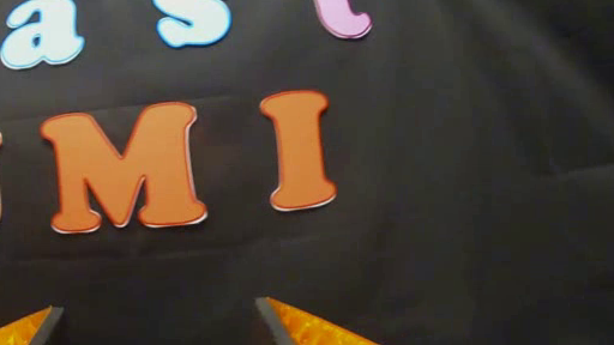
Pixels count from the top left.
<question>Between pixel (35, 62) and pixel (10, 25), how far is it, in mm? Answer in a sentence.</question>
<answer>The distance of pixel (10, 25) from pixel (35, 62) is about 169 millimetres.</answer>
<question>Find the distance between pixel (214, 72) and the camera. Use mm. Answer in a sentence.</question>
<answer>Relative to the camera, pixel (214, 72) sits at a depth of 923 millimetres.</answer>
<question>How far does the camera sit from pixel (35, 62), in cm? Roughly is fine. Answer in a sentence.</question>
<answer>The distance from the camera to pixel (35, 62) is 76 centimetres.</answer>
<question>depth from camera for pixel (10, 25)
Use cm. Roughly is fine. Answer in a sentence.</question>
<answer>Pixel (10, 25) lies at roughly 74 centimetres from the camera.</answer>
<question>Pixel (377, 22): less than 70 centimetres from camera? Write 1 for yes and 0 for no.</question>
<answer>0</answer>
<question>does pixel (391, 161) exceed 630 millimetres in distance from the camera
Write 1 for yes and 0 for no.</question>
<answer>1</answer>
